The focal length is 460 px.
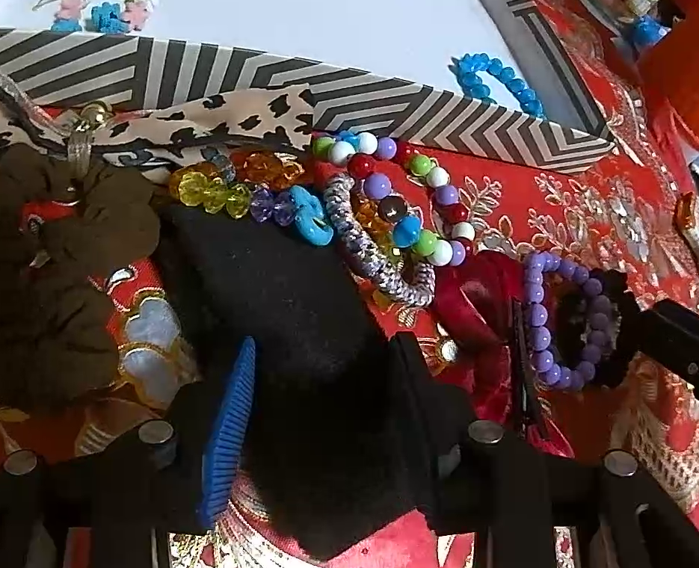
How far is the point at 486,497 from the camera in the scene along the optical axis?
2.71 inches

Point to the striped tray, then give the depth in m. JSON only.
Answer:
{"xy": [248, 77], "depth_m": 0.137}

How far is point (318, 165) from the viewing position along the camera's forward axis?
0.15m

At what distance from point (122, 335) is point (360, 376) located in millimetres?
68

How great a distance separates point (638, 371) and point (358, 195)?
192mm

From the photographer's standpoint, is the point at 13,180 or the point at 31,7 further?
the point at 31,7

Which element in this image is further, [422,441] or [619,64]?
[619,64]

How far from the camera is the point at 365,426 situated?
0.368ft

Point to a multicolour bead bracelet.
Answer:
(399,189)

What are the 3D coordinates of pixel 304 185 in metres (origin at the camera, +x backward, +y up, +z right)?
(-0.143, 0.031, -0.014)

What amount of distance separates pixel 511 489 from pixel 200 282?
93mm

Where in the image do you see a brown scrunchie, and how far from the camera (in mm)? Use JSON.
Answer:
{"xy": [48, 279], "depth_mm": 99}

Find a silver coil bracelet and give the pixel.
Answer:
[369,249]

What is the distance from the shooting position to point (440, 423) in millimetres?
86

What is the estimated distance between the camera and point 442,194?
7.43 inches

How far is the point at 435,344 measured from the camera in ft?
0.54

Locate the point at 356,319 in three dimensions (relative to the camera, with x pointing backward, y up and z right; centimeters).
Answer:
(-12.5, -1.0, 0.2)

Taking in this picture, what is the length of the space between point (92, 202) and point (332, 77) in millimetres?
88

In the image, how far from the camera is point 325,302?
12.6cm

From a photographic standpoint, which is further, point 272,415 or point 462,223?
point 462,223

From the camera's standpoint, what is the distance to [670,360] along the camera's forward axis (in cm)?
16.5
